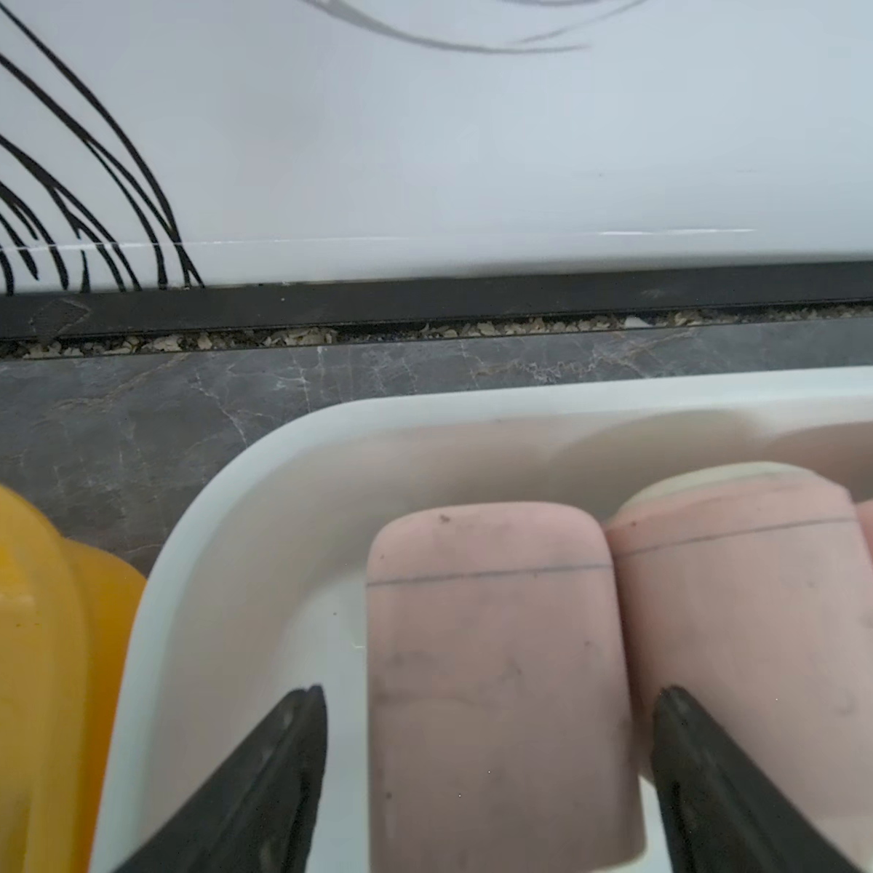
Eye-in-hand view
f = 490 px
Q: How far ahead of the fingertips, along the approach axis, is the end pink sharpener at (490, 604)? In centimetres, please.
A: 1.0
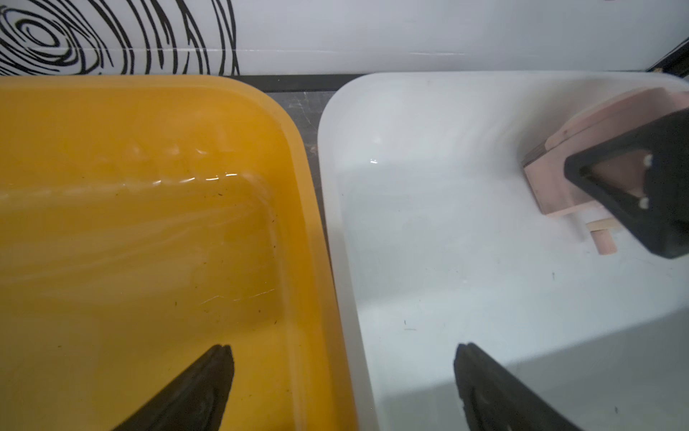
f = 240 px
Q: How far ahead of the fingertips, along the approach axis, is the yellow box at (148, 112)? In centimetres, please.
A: 8.0
